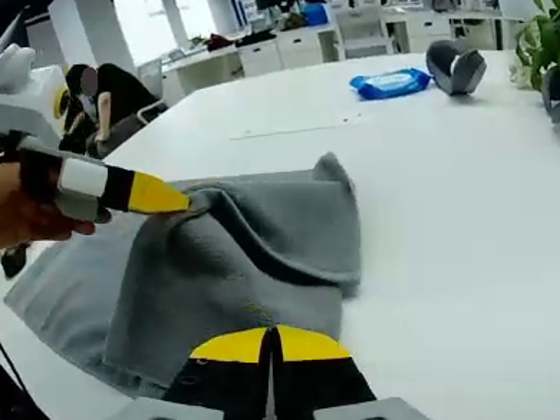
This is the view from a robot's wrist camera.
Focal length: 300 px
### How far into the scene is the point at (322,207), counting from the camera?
approximately 287 mm

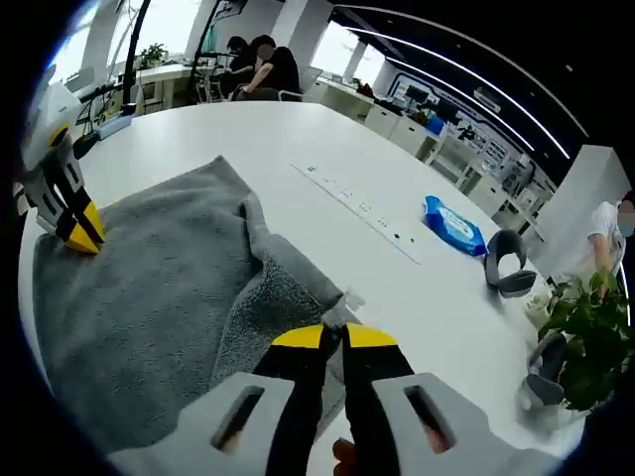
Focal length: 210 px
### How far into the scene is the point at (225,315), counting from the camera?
approximately 154 mm

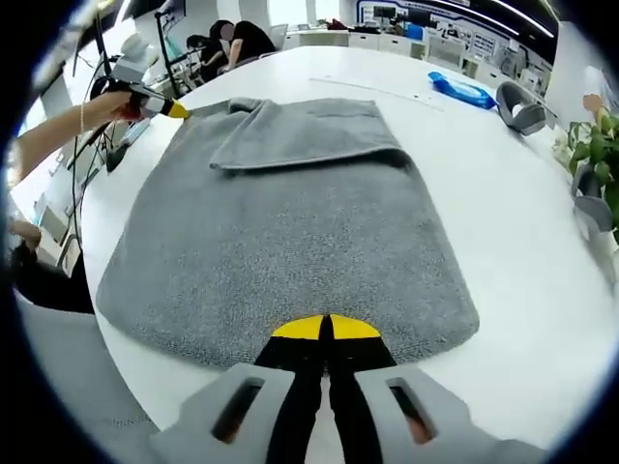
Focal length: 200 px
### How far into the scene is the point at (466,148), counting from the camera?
approximately 214 mm

